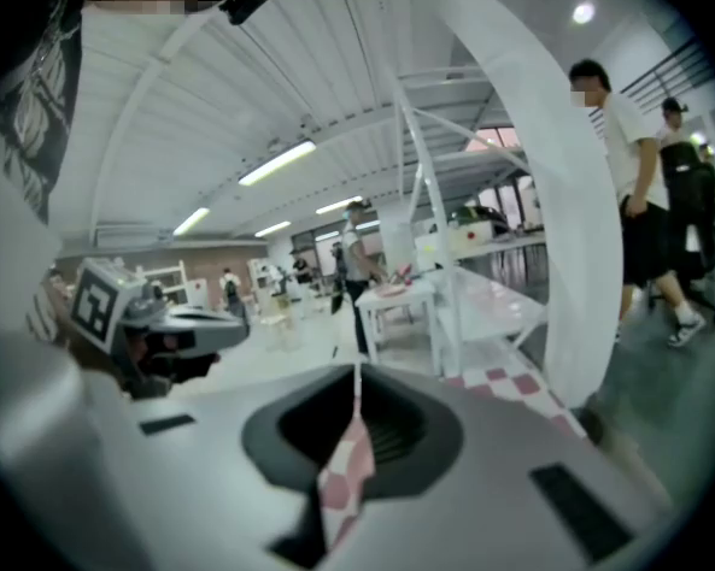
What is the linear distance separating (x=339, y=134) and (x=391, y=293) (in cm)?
207.2

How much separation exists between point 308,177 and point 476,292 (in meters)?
3.451

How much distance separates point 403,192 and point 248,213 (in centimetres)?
389.5

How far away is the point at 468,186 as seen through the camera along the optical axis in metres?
1.070

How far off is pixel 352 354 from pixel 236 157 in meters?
3.070

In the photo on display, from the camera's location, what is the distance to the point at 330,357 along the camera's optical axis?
2130 millimetres

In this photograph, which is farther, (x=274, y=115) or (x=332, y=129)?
(x=332, y=129)

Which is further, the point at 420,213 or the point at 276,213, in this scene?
the point at 276,213

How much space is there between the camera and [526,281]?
6.829 ft

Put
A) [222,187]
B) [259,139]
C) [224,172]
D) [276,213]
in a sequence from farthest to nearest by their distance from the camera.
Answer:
[276,213] > [222,187] > [224,172] > [259,139]

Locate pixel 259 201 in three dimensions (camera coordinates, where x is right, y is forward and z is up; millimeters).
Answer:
(-2225, 3571, 1882)

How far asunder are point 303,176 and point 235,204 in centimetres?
164.8

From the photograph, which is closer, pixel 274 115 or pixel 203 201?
pixel 274 115

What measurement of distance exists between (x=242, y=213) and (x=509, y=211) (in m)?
7.694

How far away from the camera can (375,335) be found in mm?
2432

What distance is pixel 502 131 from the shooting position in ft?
12.211

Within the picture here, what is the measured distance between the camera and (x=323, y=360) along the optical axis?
6.833 feet

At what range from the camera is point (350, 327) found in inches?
116.26

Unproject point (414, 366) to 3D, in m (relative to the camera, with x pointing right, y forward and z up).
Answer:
(0.524, 1.574, -0.761)

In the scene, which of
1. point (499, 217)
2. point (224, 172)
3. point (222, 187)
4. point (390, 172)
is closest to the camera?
point (499, 217)

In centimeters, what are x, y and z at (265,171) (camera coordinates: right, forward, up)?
(-121.0, 197.1, 148.3)

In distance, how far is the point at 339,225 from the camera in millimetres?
4311

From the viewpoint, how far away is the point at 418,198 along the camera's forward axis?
1172 millimetres
